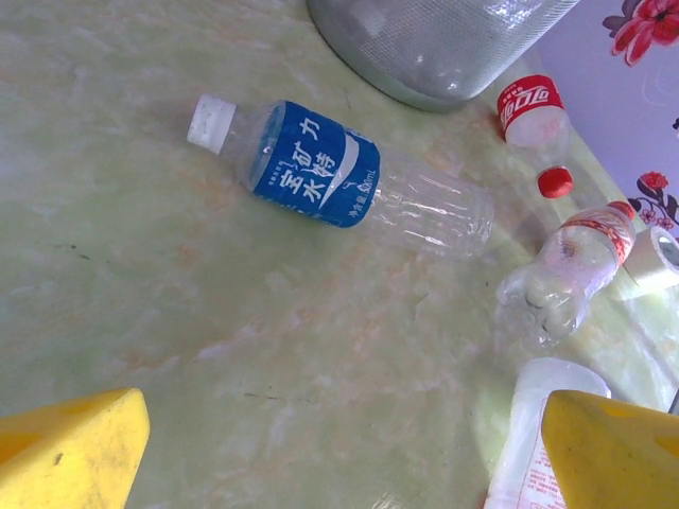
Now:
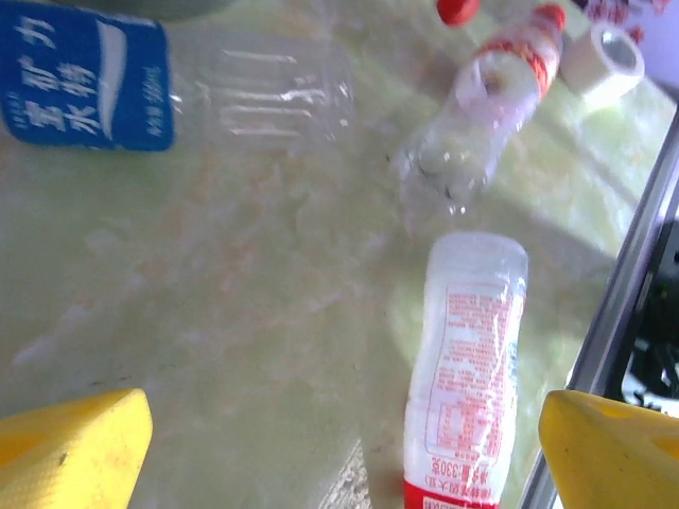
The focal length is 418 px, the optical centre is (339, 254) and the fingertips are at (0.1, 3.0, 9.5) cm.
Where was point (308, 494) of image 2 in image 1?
out of view
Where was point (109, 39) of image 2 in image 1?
[349, 145]
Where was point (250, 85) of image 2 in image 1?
[427, 201]
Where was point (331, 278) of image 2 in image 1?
[434, 367]
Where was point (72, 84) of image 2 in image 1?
[321, 167]
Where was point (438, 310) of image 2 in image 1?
[531, 418]
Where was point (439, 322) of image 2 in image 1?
[531, 430]
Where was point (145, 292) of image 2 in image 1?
[299, 332]
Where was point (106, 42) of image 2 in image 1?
[347, 147]
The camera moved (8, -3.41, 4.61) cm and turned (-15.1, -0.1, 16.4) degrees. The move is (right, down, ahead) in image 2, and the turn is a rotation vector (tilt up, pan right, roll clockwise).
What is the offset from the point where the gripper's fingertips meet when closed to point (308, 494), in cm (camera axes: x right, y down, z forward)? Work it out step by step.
In image 1: out of view, so can't triangulate
Depth ≈ 20.8 cm
Right of the camera ≈ -1.6 cm
Down from the camera ≈ 12.1 cm
From the fingertips = (right, down, depth) - fingertips = (-1.6, 12.1, 20.8) - (0.1, 3.0, 9.5) = (-1.7, 9.1, 11.3) cm
Would the fingertips close on that exact spot? no
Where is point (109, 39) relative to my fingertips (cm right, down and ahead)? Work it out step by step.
In image 1: (349, 145)
Lens distortion: small
Without the rotation = (349, 145) rotated by (15.1, 0.1, -16.4) degrees = (299, 19)
Shift in x = 299 - 109 = 190 px
Pixels from centre = 299 - 339 = -40 px
Depth = (focal length * move right - pixels from centre * move ahead) / shift = (418 * 8 - (-40) * 4.61) / 190 = (3344 - (-184.4)) / 190 = 3528.4 / 190 = 18.6 cm
Right of the camera = (x - centre x) * depth / focal length = (109 - 339) * 18.6 / 418 = -10.2 cm
Down from the camera = (y - centre y) * depth / focal length = (39 - 254) * 18.6 / 418 = -9.6 cm
From the fingertips = (right, down, depth) - fingertips = (-10.2, -9.6, 18.6) - (0.1, 3.0, 9.5) = (-10.3, -12.6, 9.1) cm
Would the fingertips close on that exact spot? no
